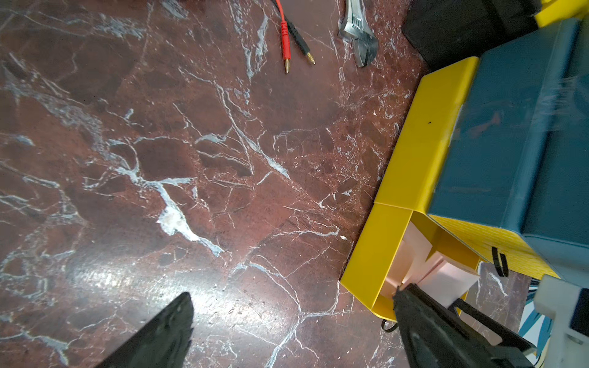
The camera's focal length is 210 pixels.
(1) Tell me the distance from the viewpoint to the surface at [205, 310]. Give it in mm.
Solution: 208 millimetres
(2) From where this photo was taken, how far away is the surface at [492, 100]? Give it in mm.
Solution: 217 millimetres
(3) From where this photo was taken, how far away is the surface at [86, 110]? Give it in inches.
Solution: 6.4 inches
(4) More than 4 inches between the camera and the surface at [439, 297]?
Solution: yes
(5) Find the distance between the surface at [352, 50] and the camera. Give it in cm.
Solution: 26.8 centimetres
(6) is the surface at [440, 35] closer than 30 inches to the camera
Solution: yes
